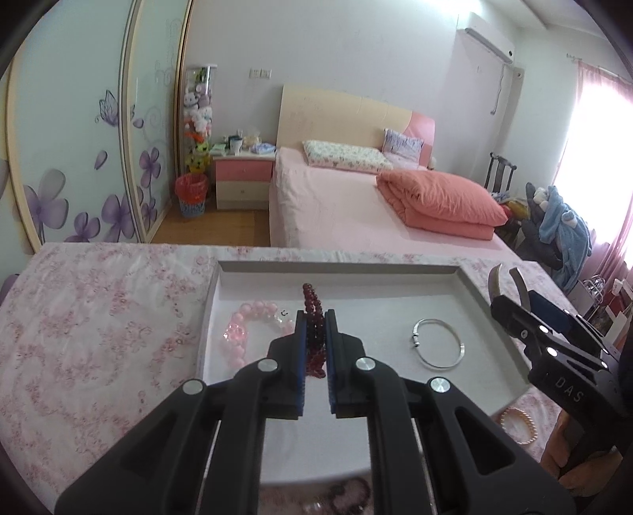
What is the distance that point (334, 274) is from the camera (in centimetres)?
27.8

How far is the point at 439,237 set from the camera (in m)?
1.135

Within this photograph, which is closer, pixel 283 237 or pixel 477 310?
pixel 477 310

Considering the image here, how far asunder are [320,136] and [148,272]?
1.943 m

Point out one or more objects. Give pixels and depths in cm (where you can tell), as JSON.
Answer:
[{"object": "thin closed silver bangle", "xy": [437, 344]}, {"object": "dark red bead strand", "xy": [315, 317]}, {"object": "pearly pink bead bracelet", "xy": [520, 426]}, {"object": "shallow rectangular pale grey tray", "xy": [463, 280], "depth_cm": 30.3}]

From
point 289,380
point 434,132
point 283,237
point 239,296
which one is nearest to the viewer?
point 289,380

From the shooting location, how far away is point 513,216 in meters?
1.703

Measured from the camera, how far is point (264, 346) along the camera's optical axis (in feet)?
0.684

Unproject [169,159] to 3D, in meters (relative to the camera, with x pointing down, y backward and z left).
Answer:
(-0.805, -1.607, 1.186)

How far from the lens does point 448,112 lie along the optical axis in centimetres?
191.1

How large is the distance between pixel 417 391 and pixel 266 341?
17.0 cm

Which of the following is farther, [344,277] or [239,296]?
[344,277]

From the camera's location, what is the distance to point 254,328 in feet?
0.726

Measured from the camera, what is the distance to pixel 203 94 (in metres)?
1.360

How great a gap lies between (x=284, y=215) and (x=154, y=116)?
1206 millimetres

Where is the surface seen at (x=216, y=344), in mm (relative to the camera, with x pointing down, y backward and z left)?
(77, -198, 89)

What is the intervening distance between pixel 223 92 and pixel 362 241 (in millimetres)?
1679

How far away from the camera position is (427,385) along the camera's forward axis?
0.208 feet
